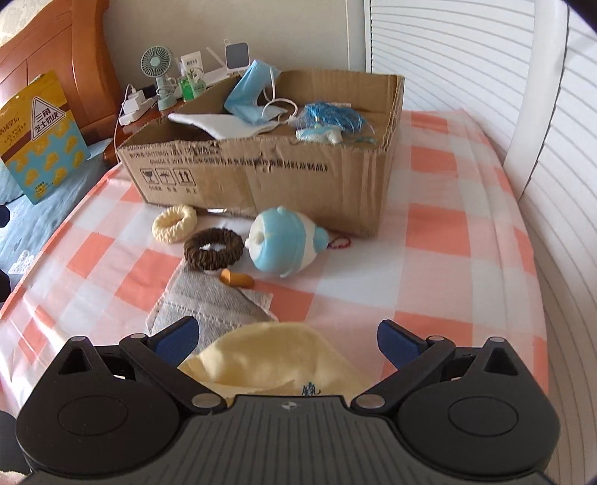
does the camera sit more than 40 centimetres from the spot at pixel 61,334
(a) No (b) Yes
a
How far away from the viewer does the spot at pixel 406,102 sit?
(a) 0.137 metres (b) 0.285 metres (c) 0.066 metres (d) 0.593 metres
d
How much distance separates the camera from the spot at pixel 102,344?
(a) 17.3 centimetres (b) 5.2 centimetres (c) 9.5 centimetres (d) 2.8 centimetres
a
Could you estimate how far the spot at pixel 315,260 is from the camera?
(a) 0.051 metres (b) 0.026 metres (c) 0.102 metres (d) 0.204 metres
d
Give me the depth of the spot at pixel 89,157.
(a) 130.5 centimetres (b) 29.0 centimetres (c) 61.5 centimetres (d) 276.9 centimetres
c
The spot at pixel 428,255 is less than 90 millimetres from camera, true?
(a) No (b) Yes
a
